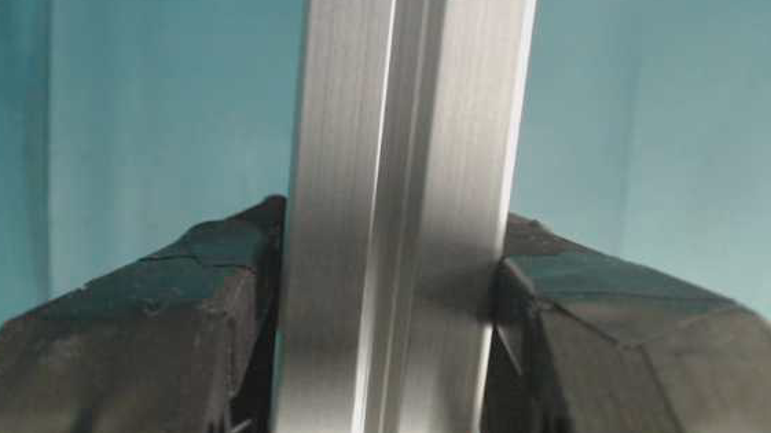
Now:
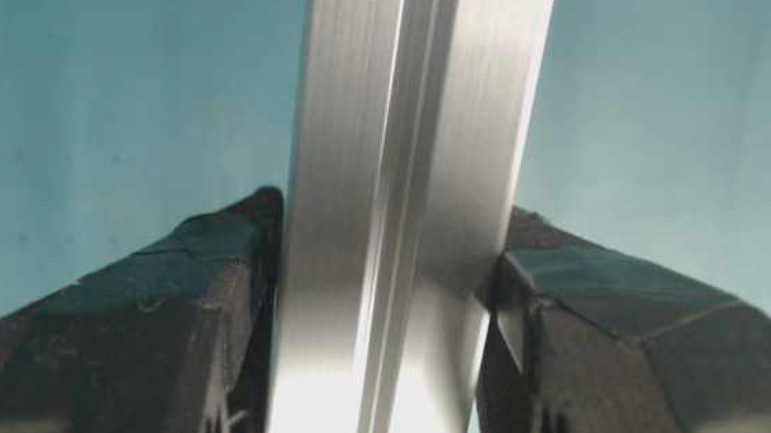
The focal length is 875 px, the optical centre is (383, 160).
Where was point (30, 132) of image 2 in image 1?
[99, 152]
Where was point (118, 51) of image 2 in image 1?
[166, 91]
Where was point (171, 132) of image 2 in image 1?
[203, 150]
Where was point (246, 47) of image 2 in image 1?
[259, 87]
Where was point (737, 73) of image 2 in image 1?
[615, 99]
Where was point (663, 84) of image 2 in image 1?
[562, 108]
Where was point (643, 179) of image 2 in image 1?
[553, 179]
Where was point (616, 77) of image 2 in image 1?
[528, 104]
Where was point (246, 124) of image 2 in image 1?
[259, 143]
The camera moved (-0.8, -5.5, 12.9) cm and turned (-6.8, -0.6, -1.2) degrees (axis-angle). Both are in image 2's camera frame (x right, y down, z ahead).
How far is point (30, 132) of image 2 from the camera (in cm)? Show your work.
Match in image 1: (99, 152)
Lens distortion: small
Without the rotation = (99, 152) rotated by (6.8, 0.6, 1.2) degrees = (108, 42)
Shift in y = 42 - 132 = -90 px
Pixels from centre = 42 - 160 = -118 px
Depth = (focal length * move down - pixels from centre * move ahead) / shift = (875 * (-5.5) - (-118) * 12.9) / (-90) = (-4812.5 - (-1522.2)) / (-90) = -3290.3 / (-90) = 36.6 cm
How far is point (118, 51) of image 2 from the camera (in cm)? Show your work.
Match in image 1: (166, 91)
Lens distortion: small
Without the rotation = (166, 91) rotated by (6.8, 0.6, 1.2) degrees = (175, -19)
Shift in y = -19 - 51 = -70 px
Pixels from centre = -19 - 160 = -179 px
Depth = (focal length * move down - pixels from centre * move ahead) / shift = (875 * (-5.5) - (-179) * 12.9) / (-70) = (-4812.5 - (-2309.1)) / (-70) = -2503.4 / (-70) = 35.8 cm
